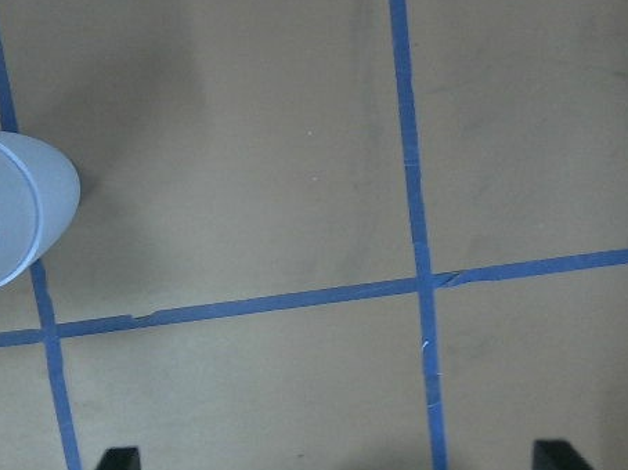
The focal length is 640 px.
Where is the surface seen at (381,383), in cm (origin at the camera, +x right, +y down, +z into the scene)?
(4.4, 9.8, 43.0)

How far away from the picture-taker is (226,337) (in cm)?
41.8

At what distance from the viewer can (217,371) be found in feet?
1.39

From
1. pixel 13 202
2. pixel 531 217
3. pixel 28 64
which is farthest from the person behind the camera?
pixel 531 217

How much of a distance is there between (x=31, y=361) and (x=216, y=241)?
0.15 metres

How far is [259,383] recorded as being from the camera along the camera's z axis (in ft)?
1.40

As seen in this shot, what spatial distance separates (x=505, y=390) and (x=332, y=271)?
142mm

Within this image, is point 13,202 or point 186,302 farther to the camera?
point 186,302

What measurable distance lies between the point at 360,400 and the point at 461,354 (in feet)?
0.24

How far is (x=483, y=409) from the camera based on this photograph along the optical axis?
43.7 cm

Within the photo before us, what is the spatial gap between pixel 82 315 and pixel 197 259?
0.08 meters

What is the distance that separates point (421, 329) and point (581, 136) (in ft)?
0.51

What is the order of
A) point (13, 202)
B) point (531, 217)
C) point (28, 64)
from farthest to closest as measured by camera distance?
point (531, 217) > point (28, 64) > point (13, 202)

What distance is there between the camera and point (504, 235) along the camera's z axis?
413 millimetres

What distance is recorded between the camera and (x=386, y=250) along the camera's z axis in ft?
1.35

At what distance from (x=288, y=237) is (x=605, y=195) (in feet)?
0.66

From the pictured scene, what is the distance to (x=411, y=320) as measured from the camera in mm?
422

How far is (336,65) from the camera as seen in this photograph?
15.23 inches

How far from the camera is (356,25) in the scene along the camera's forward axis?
383mm

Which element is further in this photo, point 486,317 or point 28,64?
point 486,317

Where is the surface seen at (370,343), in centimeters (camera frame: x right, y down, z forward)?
(3.6, 7.1, 42.4)

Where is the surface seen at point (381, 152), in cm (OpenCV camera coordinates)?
(4.1, -5.1, 39.9)
